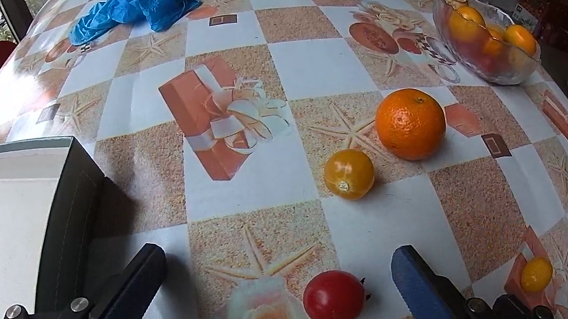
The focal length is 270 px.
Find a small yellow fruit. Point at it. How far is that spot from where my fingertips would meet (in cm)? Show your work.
Where the fingertips would meet: pixel (277, 239), depth ≈ 13.1 cm
Small yellow fruit: pixel (349, 174), depth ≈ 11.4 cm
Ahead = object depth - fingertip depth = 11.4 - 13.1 = -1.7 cm
Right of the fingertips ≈ 3.1 cm
Down from the fingertips ≈ -3.2 cm
Distance = sqrt(ahead^2 + right^2 + down^2) = sqrt((-1.7)^2 + 3.1^2 + (-3.2)^2) = 4.8 cm
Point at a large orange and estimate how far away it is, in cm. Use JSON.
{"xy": [411, 124], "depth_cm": 11.9}
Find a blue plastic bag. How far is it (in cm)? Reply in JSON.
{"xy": [133, 2], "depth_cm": 19.8}
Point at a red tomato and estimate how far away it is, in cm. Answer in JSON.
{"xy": [334, 298], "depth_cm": 8.7}
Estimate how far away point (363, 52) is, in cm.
19.1
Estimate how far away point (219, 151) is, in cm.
14.0
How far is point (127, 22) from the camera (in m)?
0.220
